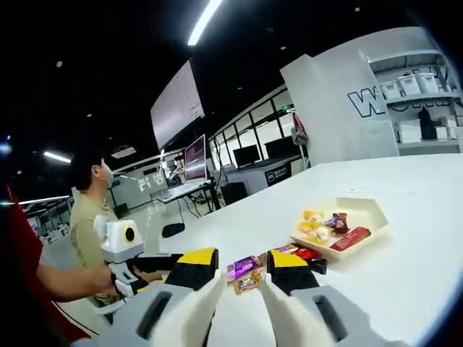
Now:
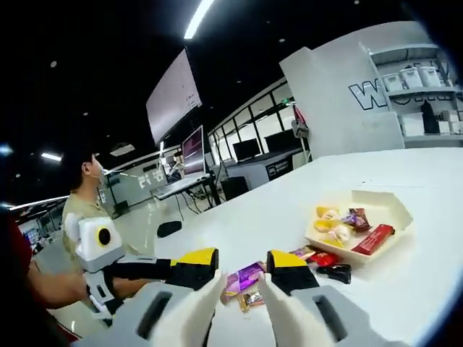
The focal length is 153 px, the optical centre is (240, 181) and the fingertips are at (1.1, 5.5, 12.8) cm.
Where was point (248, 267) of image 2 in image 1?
[242, 260]
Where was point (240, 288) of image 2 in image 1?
[235, 276]
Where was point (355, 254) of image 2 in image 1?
[331, 250]
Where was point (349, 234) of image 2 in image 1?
[329, 234]
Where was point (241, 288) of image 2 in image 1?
[235, 276]
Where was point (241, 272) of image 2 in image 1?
[236, 263]
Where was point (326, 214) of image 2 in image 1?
[311, 217]
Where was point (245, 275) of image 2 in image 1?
[240, 265]
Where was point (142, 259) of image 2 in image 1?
[159, 254]
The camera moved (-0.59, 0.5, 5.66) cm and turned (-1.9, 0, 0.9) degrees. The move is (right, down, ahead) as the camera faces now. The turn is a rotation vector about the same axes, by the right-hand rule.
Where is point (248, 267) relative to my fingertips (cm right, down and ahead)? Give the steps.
Same point in image 1: (242, 260)
Lens distortion: too large to triangulate
Estimated depth ~ 21.2 cm
Right of the camera ~ 1.2 cm
Down from the camera ~ 13.4 cm
From the fingertips = (right, down, depth) - fingertips = (1.2, 13.4, 21.2) - (1.1, 5.5, 12.8) = (0.1, 7.9, 8.4) cm
Between the fingers? no
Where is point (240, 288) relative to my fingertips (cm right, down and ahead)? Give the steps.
Same point in image 1: (235, 276)
Lens distortion: too large to triangulate
Estimated depth ~ 17.3 cm
Right of the camera ~ 0.0 cm
Down from the camera ~ 14.7 cm
From the fingertips = (right, down, depth) - fingertips = (0.0, 14.7, 17.3) - (1.1, 5.5, 12.8) = (-1.1, 9.2, 4.5) cm
Between the fingers? no
